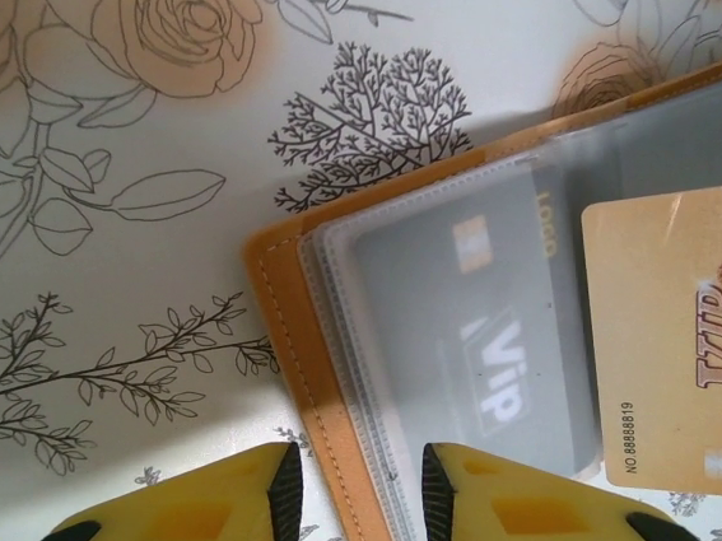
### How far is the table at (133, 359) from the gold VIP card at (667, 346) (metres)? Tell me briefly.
That's roughly 0.121m.

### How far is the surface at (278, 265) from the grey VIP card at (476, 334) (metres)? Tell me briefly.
That's roughly 0.050m.

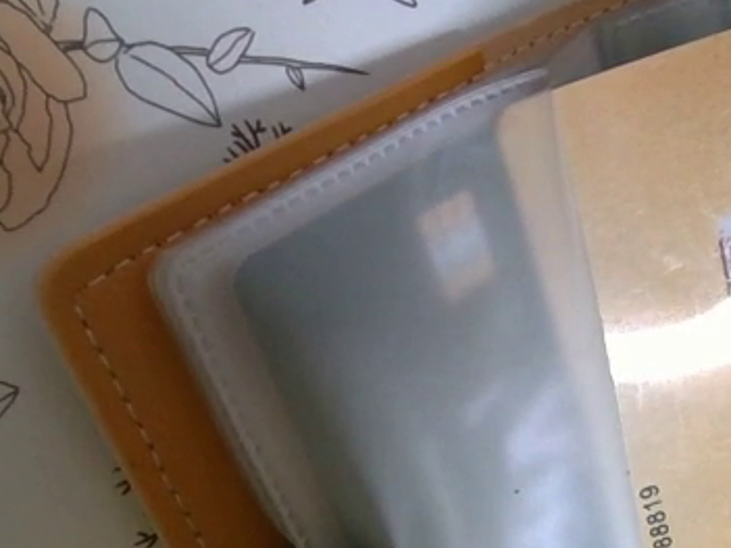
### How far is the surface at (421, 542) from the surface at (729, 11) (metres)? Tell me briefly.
That's roughly 0.076m.

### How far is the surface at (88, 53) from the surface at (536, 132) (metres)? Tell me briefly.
That's roughly 0.048m.

